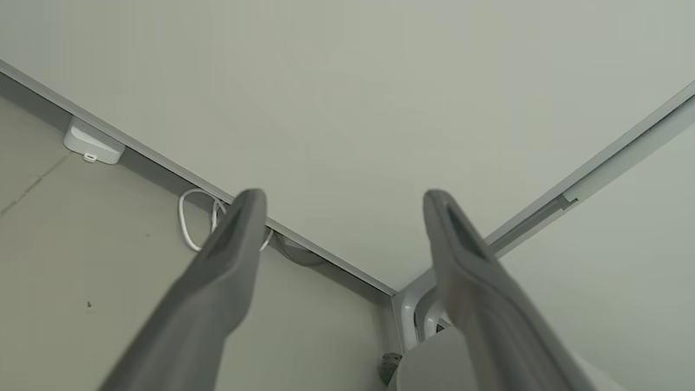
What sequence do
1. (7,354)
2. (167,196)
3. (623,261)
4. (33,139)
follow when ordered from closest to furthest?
(7,354) < (33,139) < (167,196) < (623,261)

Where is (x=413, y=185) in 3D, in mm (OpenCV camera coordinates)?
(129, -21, 821)

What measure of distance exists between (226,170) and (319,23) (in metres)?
0.324

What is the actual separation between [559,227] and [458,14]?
52.5 cm

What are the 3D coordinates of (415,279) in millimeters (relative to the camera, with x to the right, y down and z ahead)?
(158, 192, 979)

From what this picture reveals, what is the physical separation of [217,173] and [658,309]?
113.9 centimetres

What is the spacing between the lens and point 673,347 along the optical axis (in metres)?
1.178

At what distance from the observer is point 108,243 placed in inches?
26.78

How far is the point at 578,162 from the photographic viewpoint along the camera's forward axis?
2.621ft

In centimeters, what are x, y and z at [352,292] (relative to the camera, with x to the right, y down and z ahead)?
(1.4, 23.0, 102.4)

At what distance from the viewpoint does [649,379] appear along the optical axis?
127.4cm

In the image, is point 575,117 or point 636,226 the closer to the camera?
point 575,117

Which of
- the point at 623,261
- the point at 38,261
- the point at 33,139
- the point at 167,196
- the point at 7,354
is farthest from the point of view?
the point at 623,261

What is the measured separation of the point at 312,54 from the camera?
66.5cm

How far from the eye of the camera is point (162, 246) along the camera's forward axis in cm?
74.9

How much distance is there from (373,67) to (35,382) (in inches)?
24.35

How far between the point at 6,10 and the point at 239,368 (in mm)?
658

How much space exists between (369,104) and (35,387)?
1.950ft

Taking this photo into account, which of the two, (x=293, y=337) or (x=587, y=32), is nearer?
(x=587, y=32)

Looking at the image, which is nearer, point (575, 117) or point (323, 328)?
point (575, 117)

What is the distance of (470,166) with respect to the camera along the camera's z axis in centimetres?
79.7

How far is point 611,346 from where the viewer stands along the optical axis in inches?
45.91

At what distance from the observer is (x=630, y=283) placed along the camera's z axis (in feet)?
3.316
